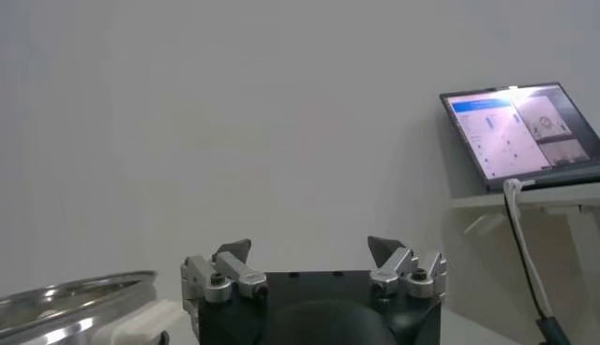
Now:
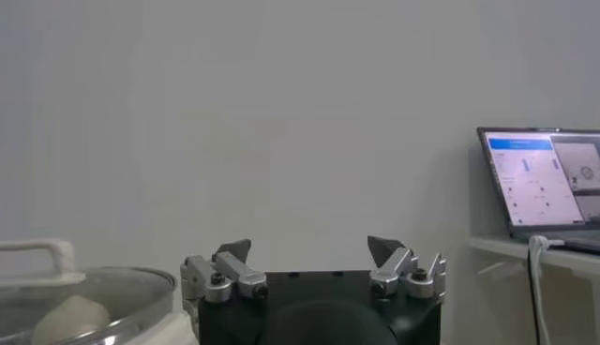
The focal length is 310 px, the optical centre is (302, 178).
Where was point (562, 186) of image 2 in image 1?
[525, 137]
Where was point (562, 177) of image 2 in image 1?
[524, 129]
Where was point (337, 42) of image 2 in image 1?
[293, 30]
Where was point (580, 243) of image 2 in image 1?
[549, 178]
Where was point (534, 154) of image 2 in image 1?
[496, 111]
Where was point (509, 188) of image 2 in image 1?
[478, 146]
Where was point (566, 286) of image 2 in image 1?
[545, 227]
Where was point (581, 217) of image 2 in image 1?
[548, 163]
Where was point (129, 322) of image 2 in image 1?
[108, 304]
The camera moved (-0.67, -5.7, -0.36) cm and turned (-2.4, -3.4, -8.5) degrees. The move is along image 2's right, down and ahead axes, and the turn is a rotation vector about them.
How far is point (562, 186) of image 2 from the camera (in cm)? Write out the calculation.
In image 1: (525, 137)
Lens distortion: small
Corrected for the turn = (525, 137) rotated by (2.4, 3.4, 8.5) degrees = (560, 158)
Parallax in y = 158 - 186 = -28 px
Pixels from centre = 158 - 178 = -20 px
Depth = (focal length * move down - pixels from centre * move ahead) / parallax = (310 * (-5.7) - (-20) * (-0.36)) / (-28) = (-1767 - 7.2) / (-28) = -1774.2 / (-28) = 63.4 cm
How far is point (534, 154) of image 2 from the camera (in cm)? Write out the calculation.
In image 1: (496, 111)
Lens distortion: small
Corrected for the turn = (496, 111) rotated by (2.4, 3.4, 8.5) degrees = (534, 127)
Parallax in y = 127 - 154 = -27 px
Pixels from centre = 127 - 178 = -51 px
Depth = (focal length * move down - pixels from centre * move ahead) / parallax = (310 * (-5.7) - (-51) * (-0.36)) / (-27) = (-1767 - 18.36) / (-27) = -1785.36 / (-27) = 66.1 cm
